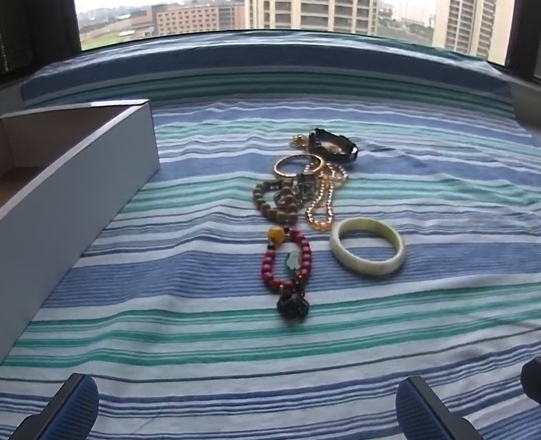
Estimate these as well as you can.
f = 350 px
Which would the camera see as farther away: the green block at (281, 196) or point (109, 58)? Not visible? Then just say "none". none
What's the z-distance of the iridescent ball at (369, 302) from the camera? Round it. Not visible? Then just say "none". none
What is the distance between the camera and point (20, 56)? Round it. That's 0.70 metres.
